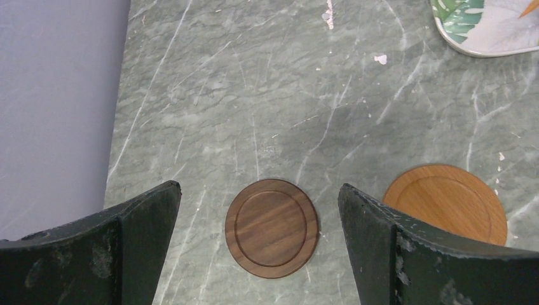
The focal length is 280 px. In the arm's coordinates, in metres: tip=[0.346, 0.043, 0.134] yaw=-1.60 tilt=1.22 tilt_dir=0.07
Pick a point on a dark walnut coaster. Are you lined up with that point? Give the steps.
Dark walnut coaster: pixel (272, 218)
Where the gripper would land if lowered straight down: (294, 210)
Error right in the image: about -0.021 m
Error up in the image: about -0.008 m
Image right, in the arm's axes = (cos(yaw), sin(yaw)) = (cos(-1.60), sin(-1.60)) = (-0.029, -1.000)
Image up, in the arm's axes = (-sin(yaw), cos(yaw)) = (1.000, -0.029)
Move = error right * image right + error up * image up = -0.021 * (-0.029, -1.000) + (-0.008) * (1.000, -0.029) = (-0.007, 0.021) m
Goal = tip + move = (0.346, 0.043) + (-0.007, 0.021) = (0.339, 0.064) m
Distance to move = sqrt((-0.007)^2 + 0.021^2) = 0.022 m
Lined up (within 0.02 m)? 0.022 >= 0.02, so no
